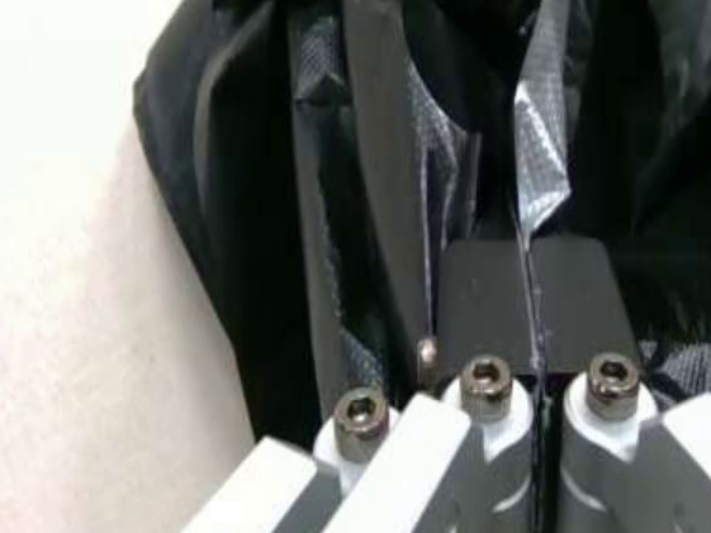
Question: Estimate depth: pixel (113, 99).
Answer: Along the camera's viewing axis, pixel (113, 99) is 25.8 centimetres out.

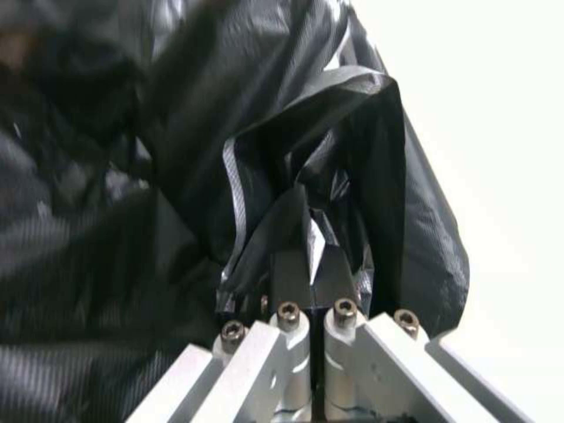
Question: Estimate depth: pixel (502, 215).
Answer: Along the camera's viewing axis, pixel (502, 215) is 22.8 centimetres out.

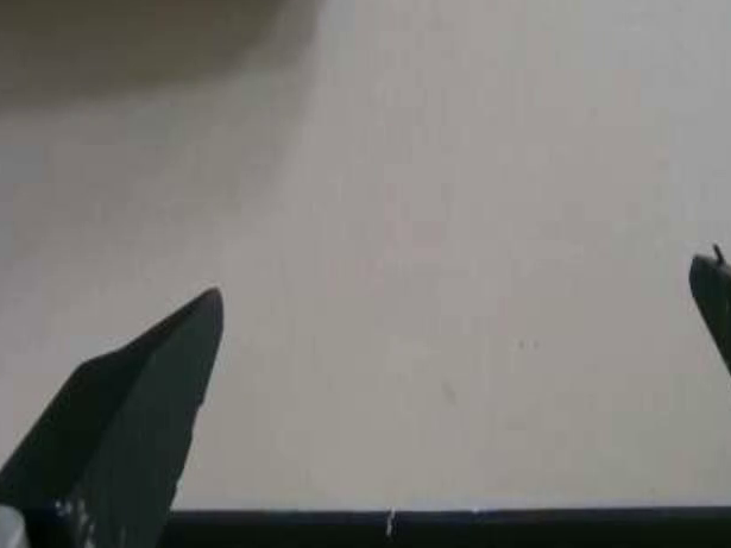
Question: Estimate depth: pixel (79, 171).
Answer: Along the camera's viewing axis, pixel (79, 171) is 46.3 centimetres out.

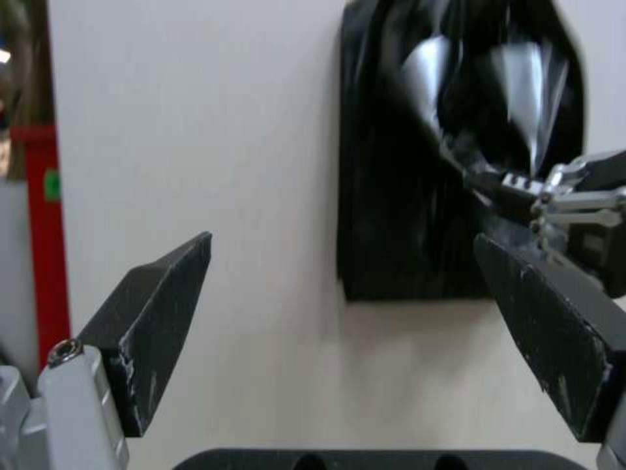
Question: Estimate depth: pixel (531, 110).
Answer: Along the camera's viewing axis, pixel (531, 110) is 37.9 centimetres out.

